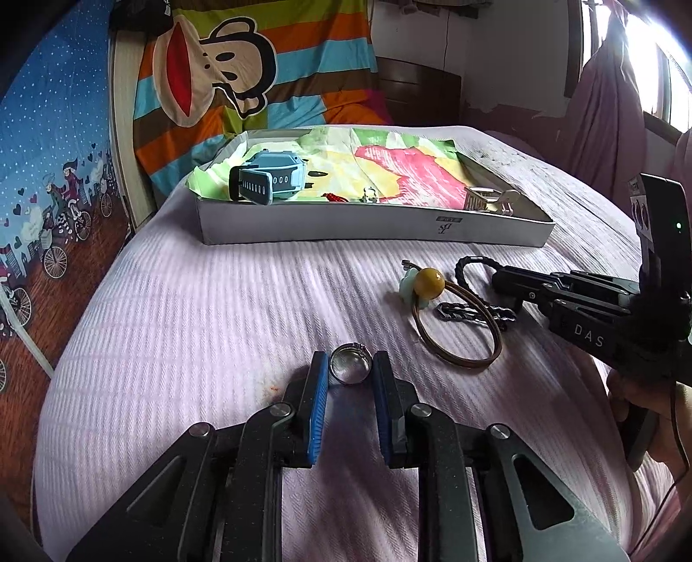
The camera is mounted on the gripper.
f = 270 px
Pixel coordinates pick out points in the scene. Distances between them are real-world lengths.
**Question:** Straight-line distance, point (x=426, y=374) to point (x=334, y=141)?
**Answer:** 341 mm.

**Question:** Tell me how far into the scene point (x=334, y=141) sits, measured from the camera.
**Answer:** 338 mm.

**Question:** Which is further off, point (x=544, y=158) or point (x=510, y=174)?
**Answer:** Point (x=544, y=158).

**Question:** What's the distance to point (x=558, y=376) from the camera position?
**Answer:** 119 mm.

**Question:** distance from camera to point (x=427, y=184)?
**Answer:** 305 mm.

